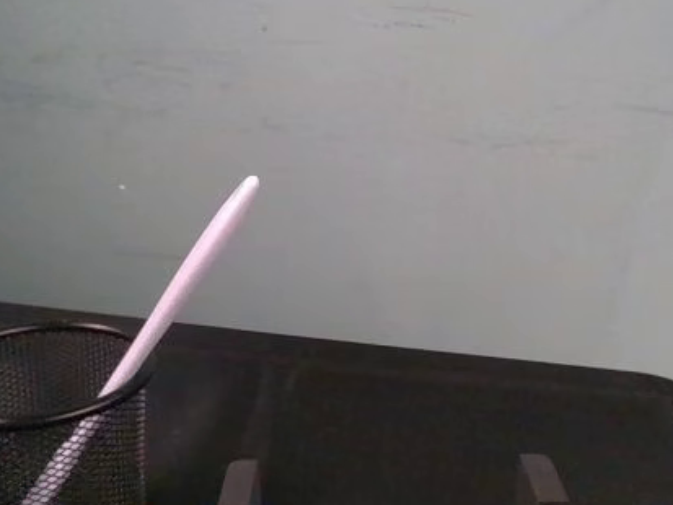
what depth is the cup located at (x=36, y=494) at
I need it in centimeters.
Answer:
24.2 cm.
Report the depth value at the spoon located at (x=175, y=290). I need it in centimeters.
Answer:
27.1 cm.
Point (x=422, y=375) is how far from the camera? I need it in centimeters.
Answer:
48.8 cm.
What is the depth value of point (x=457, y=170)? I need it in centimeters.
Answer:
79.4 cm.
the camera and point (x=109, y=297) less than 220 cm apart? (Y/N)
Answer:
Y.
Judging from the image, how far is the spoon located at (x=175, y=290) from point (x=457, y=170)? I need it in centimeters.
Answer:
57.8 cm.
